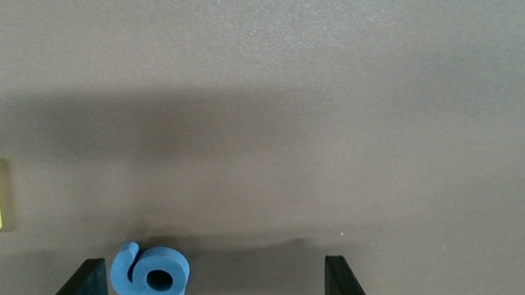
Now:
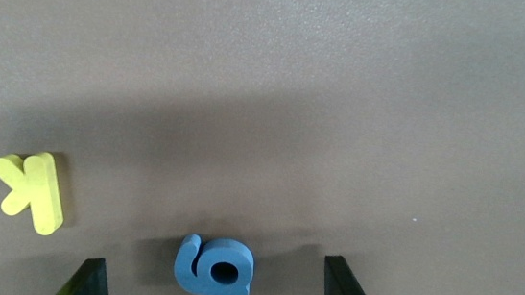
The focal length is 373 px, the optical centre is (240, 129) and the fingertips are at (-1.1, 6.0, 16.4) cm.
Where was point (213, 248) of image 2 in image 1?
[149, 256]
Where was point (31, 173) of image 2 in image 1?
out of view
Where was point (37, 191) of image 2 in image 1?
out of view
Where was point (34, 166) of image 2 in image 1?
out of view
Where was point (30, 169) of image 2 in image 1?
out of view
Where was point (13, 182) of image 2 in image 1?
out of view
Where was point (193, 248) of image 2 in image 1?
[129, 256]
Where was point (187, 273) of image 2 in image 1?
[123, 279]
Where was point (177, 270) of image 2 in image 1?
[113, 276]
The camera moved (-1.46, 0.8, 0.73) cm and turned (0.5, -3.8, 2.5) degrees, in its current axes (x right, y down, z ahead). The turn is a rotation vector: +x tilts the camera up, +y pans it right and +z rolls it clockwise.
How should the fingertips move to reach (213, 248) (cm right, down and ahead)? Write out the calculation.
In image 1: (149, 256)
Lens distortion: small
Without the rotation = (149, 256) rotated by (-0.5, 3.8, -2.5) degrees = (180, 261)
Parallax in x = 180 − 213 = -33 px
Pixels from centre = 180 − 240 = -60 px
Depth = (focal length × move right − pixels from centre × move ahead) / parallax = (373 × (-1.46) − (-60) × 0.73) / (-33) = (-544.58 − (-43.8)) / (-33) = -500.78 / (-33) = 15.2 cm
Right of the camera = (x − centre x) × depth / focal length = (213 − 240) × 15.2 / 373 = -1.1 cm
Down from the camera = (y − centre y) × depth / focal length = (248 − 129) × 15.2 / 373 = 4.8 cm
From the fingertips = (right, down, depth) − fingertips = (-1.1, 4.8, 15.2) − (-1.1, 6.0, 16.4) = (0.0, -1.2, -1.2) cm
Is that point where the fingertips would close? maybe
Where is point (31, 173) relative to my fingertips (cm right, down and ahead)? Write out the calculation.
In image 1: out of view, so can't triangulate
Depth by eye ≈ 14.6 cm
Right of the camera = (x − centre x) × depth / focal length = (31 − 240) × 14.6 / 373 = -8.2 cm
Down from the camera = (y − centre y) × depth / focal length = (173 − 129) × 14.6 / 373 = 1.7 cm
From the fingertips = (right, down, depth) − fingertips = (-8.2, 1.7, 14.6) − (-1.1, 6.0, 16.4) = (-7.1, -4.3, -1.8) cm
Is that point where the fingertips would close? no
